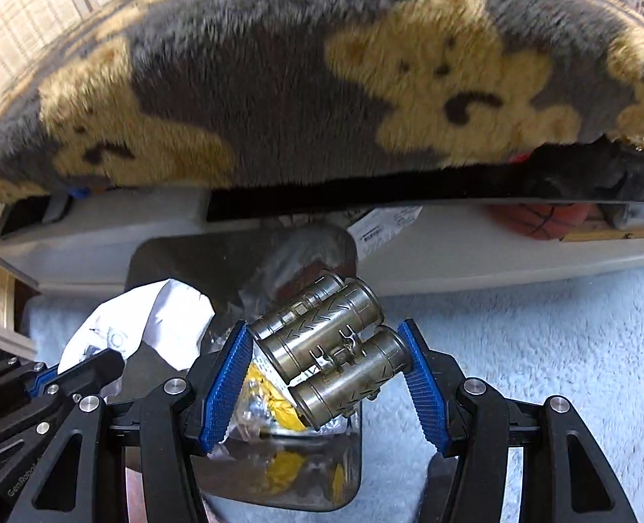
Need depth of pixel (572, 341) from the camera. -> 34.8 cm
depth from camera for pixel (426, 328) -> 40.3 cm
Please report the distance between the lens and pixel (133, 169). -> 15.4 cm
